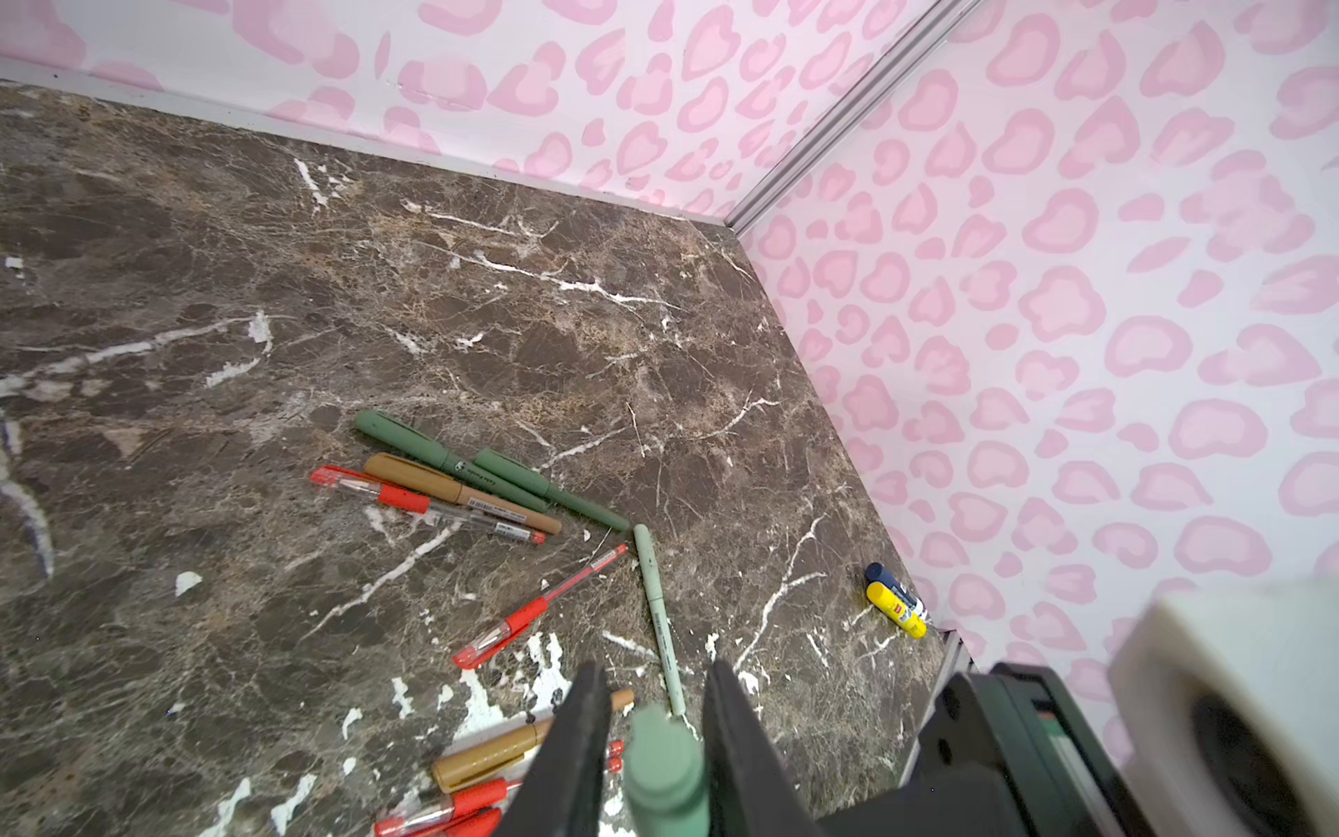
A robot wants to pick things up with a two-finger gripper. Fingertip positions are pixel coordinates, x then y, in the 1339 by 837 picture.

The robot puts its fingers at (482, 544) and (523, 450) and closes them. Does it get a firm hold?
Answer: Yes

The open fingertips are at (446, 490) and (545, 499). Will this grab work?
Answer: No

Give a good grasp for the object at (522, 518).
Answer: [[488, 548], [508, 447]]

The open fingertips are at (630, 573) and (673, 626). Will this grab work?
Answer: No

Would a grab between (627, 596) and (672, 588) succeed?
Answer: Yes

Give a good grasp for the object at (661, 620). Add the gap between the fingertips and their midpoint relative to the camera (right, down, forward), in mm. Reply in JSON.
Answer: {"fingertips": [[625, 608], [676, 592]], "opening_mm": 57, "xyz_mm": [-2, 143, 391]}

